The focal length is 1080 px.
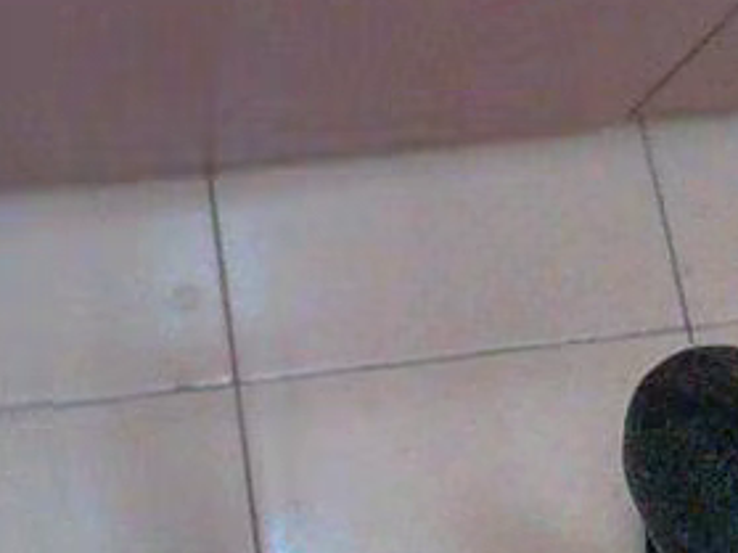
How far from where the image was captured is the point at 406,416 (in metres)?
0.680

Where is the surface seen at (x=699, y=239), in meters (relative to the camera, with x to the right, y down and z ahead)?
(0.213, -0.024, 0.731)

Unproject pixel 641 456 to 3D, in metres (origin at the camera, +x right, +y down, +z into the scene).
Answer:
(0.026, 0.017, 0.106)

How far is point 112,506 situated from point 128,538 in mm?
22

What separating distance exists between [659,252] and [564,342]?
8.8 centimetres

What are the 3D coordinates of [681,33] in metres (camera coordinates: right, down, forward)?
(0.165, -0.131, 0.600)

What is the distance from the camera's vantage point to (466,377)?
0.691m

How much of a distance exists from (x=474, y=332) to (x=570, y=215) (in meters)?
0.101

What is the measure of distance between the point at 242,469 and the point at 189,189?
0.184 meters

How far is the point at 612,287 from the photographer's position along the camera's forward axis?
715mm

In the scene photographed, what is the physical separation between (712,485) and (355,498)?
58.4cm

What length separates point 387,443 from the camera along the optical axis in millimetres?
674

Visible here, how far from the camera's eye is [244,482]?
0.656 meters

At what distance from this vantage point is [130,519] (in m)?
0.641

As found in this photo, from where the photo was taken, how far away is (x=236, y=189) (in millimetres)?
695

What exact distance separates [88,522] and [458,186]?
0.320 metres

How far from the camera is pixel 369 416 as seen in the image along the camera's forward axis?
676 millimetres

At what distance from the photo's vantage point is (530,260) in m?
0.711
